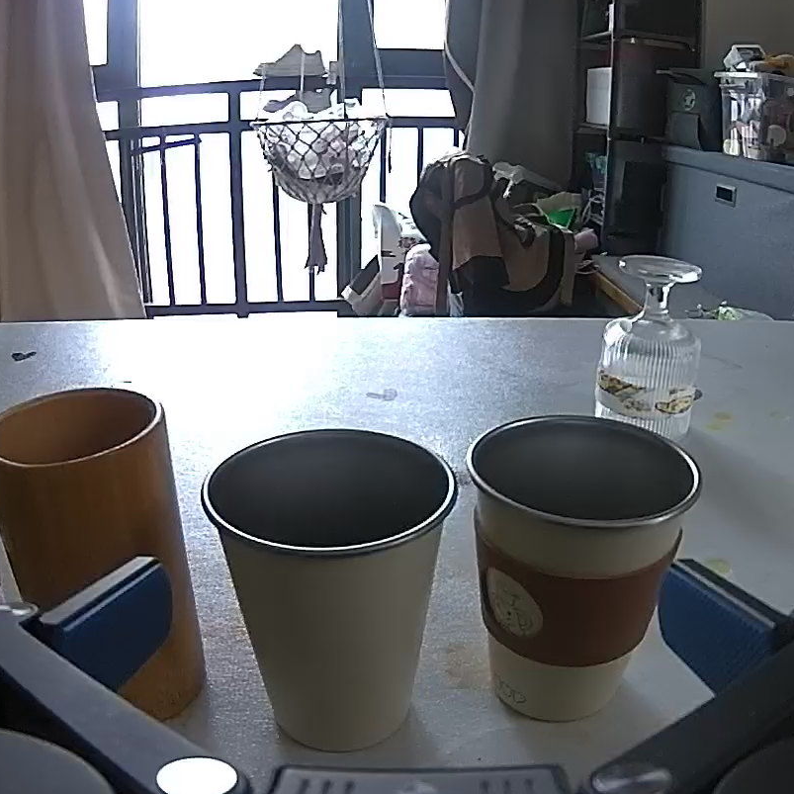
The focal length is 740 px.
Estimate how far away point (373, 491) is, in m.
0.270
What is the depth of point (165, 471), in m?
0.244
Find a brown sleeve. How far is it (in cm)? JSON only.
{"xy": [586, 620], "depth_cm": 23.6}
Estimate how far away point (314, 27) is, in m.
2.419
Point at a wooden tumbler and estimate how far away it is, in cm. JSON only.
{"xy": [86, 513], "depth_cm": 21.8}
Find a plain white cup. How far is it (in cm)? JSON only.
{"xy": [330, 563], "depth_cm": 20.5}
